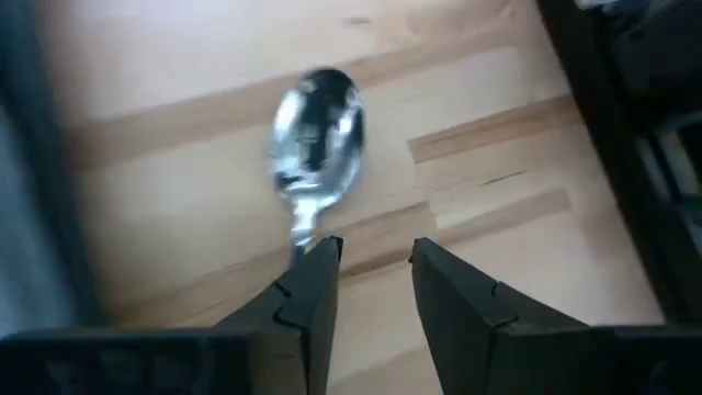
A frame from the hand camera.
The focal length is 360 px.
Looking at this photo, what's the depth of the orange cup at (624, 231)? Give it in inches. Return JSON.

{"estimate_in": null}

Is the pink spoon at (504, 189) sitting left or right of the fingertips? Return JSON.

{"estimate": null}

